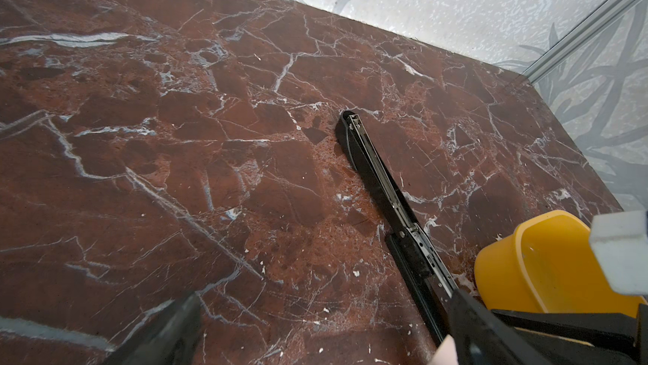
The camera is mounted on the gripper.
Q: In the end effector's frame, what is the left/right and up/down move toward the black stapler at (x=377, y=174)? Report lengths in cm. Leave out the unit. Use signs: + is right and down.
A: [+6.1, +4.6]
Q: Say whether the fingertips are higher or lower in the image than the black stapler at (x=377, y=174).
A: lower
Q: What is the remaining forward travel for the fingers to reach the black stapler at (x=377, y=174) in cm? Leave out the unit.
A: 17.3
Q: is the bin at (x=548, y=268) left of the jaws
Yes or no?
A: no
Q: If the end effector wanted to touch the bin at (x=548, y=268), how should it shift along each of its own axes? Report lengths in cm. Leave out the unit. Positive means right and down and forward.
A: [+29.3, +17.3, +16.7]
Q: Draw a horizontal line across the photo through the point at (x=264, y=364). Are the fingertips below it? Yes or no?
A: no
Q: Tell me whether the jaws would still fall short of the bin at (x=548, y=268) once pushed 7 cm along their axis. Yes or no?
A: yes
